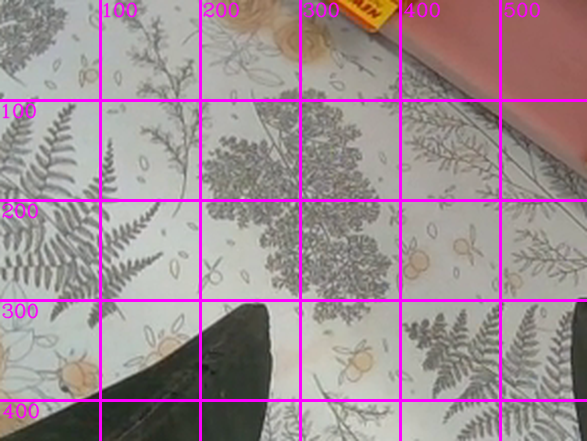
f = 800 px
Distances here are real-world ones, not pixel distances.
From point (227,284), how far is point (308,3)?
~0.168 m
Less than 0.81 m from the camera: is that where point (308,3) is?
yes
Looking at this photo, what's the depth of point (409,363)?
~0.401 m
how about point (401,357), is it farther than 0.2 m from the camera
yes
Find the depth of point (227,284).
~0.416 m
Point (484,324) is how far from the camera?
~0.405 m
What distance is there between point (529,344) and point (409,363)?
~0.063 m
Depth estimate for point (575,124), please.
~0.402 m
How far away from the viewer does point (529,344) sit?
~0.400 m
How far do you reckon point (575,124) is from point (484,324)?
~0.116 m
